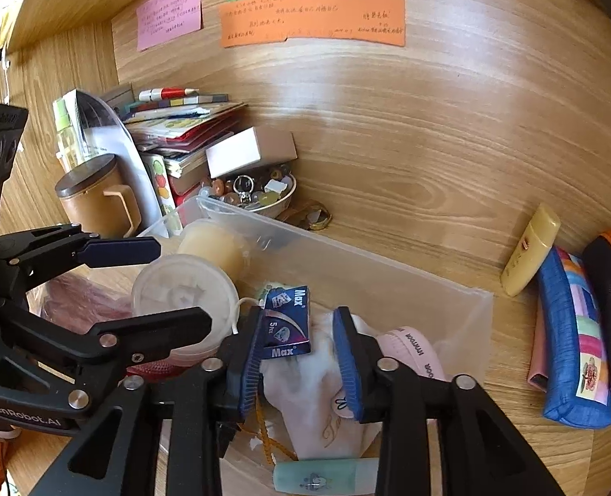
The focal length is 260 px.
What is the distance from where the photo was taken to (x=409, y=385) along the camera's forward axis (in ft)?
0.221

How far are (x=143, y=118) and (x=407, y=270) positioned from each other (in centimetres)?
32.5

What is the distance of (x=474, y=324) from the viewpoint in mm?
136

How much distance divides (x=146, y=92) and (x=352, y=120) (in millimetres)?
271

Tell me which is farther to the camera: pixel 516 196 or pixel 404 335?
pixel 516 196

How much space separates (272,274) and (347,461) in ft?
0.541

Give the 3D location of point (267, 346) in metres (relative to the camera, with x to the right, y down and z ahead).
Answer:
(-0.019, 0.048, 0.122)

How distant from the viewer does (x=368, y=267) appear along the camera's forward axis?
0.170 metres

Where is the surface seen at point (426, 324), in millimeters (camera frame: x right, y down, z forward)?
(90, 56, 173)

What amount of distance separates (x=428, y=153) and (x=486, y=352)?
7.72 inches

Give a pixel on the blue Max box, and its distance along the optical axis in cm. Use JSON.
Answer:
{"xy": [287, 323], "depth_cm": 13.2}

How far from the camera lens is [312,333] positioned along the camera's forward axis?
0.131 meters

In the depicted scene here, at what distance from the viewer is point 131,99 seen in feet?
1.056

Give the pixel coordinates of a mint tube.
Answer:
[326, 475]

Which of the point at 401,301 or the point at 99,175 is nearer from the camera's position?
the point at 401,301

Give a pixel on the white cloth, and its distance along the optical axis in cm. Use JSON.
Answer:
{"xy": [313, 397], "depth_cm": 10.9}

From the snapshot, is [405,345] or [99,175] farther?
[99,175]

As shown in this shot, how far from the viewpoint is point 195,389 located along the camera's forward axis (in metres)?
0.064

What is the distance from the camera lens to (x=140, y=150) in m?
0.226

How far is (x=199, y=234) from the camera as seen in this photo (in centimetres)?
19.6
